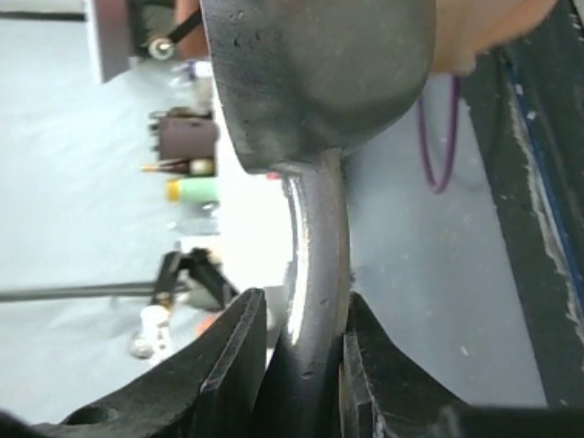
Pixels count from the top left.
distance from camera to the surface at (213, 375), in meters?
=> 0.090 m.
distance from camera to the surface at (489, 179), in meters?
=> 0.387 m.
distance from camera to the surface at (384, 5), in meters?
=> 0.103 m.
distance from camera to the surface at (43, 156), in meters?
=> 2.882 m.
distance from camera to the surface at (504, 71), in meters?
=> 0.364 m.
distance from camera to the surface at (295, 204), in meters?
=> 0.118 m.
